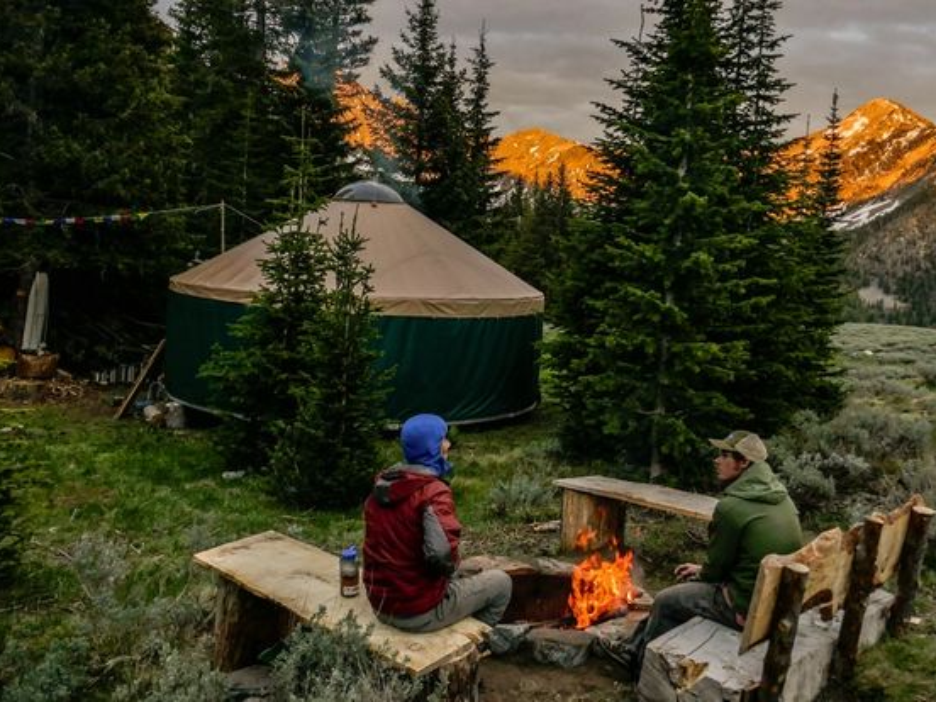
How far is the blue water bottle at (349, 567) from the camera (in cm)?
425.0
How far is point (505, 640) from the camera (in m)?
4.94
